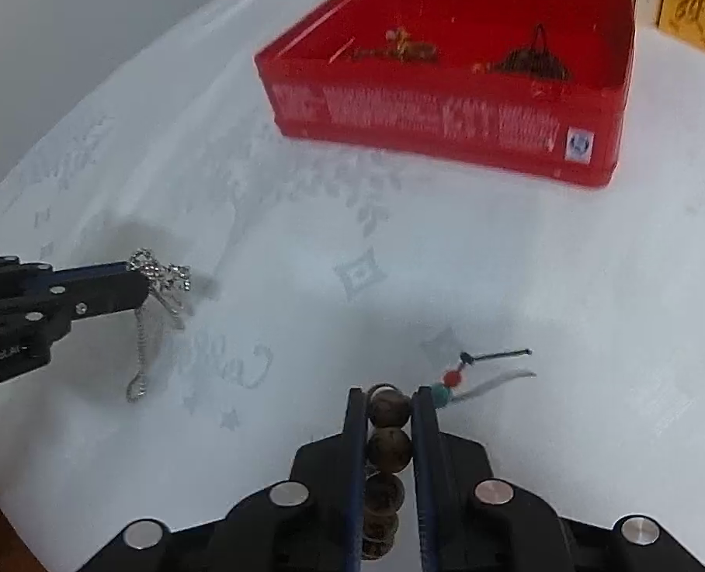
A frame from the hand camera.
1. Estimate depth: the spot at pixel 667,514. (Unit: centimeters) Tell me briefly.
Relative to the camera, the spot at pixel 667,514 sits at a depth of 14.6 cm.
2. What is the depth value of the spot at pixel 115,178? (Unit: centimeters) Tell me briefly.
In camera coordinates, the spot at pixel 115,178 has a depth of 39.1 cm.
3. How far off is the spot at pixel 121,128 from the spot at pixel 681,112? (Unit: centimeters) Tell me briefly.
distance from the spot at pixel 681,112 to the spot at pixel 121,128 is roughly 52.8 cm
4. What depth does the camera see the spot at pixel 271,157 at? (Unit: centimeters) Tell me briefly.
From the viewpoint of this photo, the spot at pixel 271,157 is 34.0 cm away.
